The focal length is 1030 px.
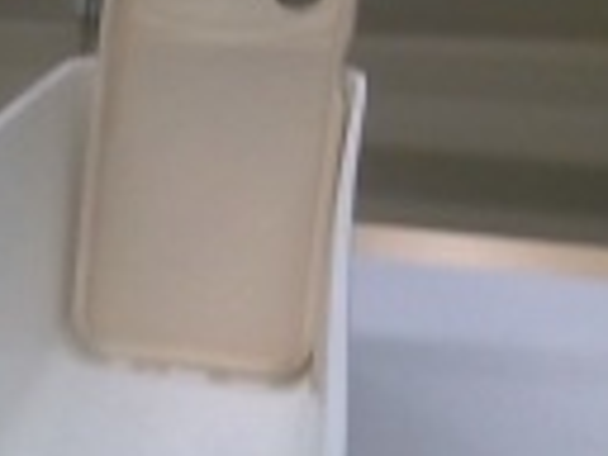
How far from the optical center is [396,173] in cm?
160.1

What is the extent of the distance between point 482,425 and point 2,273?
162 mm

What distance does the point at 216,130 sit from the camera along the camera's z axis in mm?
355

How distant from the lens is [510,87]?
61.06 inches

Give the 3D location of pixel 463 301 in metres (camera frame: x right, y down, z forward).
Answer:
(0.059, 0.030, 0.434)

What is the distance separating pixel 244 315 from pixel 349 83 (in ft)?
0.267

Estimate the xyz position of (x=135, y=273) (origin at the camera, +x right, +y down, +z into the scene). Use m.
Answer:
(-0.057, 0.015, 0.350)

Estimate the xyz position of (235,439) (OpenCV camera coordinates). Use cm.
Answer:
(-2.1, 6.4, 31.2)

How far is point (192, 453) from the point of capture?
302 mm

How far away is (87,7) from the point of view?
1.509 m

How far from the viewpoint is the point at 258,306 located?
0.348 m

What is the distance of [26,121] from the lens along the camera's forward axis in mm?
295

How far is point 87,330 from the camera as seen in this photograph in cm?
34.7

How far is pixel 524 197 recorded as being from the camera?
5.256ft
